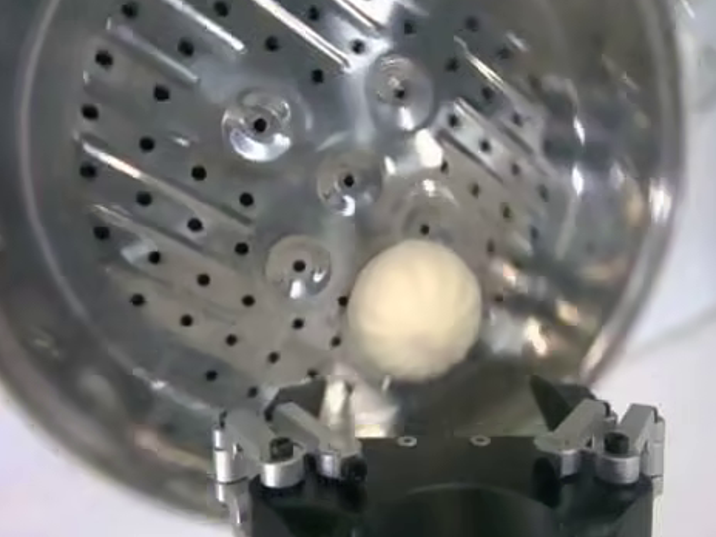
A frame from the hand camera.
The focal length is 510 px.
Q: is the spot at (713, 287) more distant from the lens than the tray @ (206, 198)
A: yes
Q: is the spot at (474, 479) more distant from the lens than the spot at (616, 116)
A: no
Q: Camera distance of the spot at (485, 74)?
A: about 268 mm
Q: Depth of the spot at (437, 306) from the viewer?
A: about 261 mm
Q: dist the tray @ (206, 198) to the spot at (485, 74)?
A: about 158 mm
Q: Quick check: how far is the spot at (343, 182) from the spot at (474, 479)?
A: about 169 mm
Q: How far is it from the spot at (452, 216) over to the spot at (437, 306)?
A: about 56 mm
Q: Distance of the spot at (343, 182) from the lens?
A: about 266 mm
